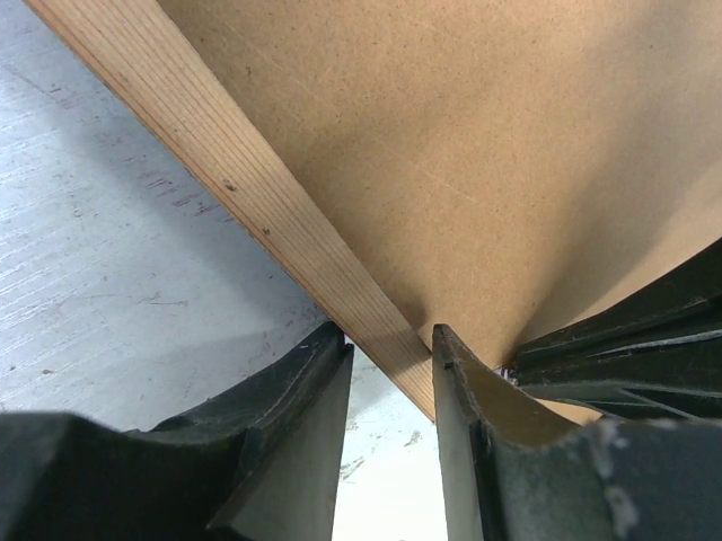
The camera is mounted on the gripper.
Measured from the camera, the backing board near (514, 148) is 14.4 centimeters away.
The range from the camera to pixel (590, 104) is 15.1 centimeters.
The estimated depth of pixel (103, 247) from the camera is 11.0 centimeters.
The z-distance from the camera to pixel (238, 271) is 12.9 centimeters.
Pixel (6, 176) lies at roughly 9.7 centimeters from the camera.
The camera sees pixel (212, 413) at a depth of 8.1 centimeters.
